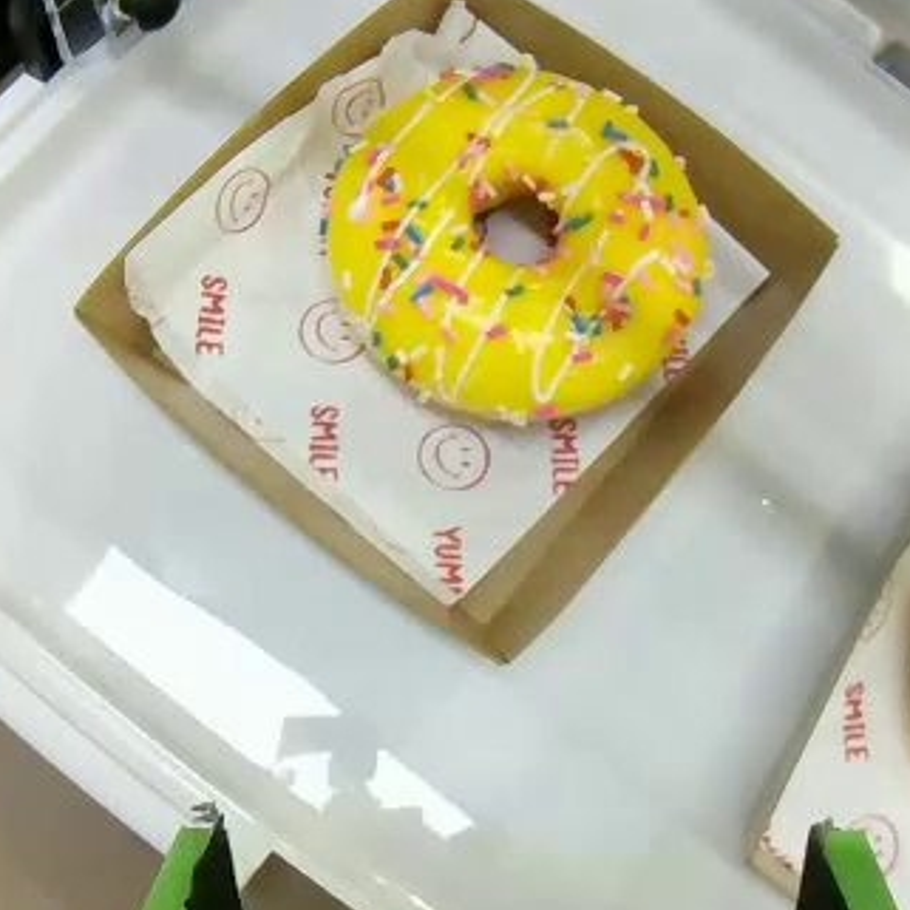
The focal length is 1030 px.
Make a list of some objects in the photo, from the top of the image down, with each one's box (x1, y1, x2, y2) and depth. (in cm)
1. white printed paper liner: [125, 3, 765, 604], 25.7 cm
2. yellow frosted donut: [326, 60, 712, 422], 23.2 cm

